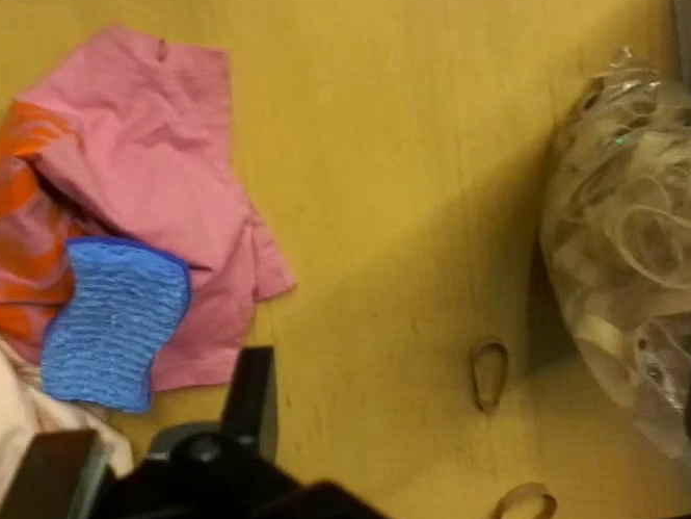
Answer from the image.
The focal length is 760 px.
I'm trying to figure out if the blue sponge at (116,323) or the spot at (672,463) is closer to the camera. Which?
the blue sponge at (116,323)
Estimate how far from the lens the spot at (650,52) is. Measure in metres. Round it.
0.49 m
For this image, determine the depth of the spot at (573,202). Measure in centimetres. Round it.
42 cm
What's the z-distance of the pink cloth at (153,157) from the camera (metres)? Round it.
0.45 m
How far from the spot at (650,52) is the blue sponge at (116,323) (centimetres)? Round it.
37 cm
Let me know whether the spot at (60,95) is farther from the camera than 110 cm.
no
